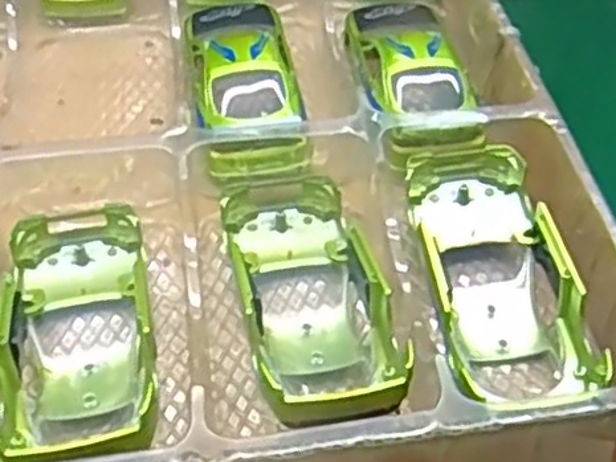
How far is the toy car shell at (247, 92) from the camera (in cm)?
42.4
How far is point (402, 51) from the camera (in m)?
0.42
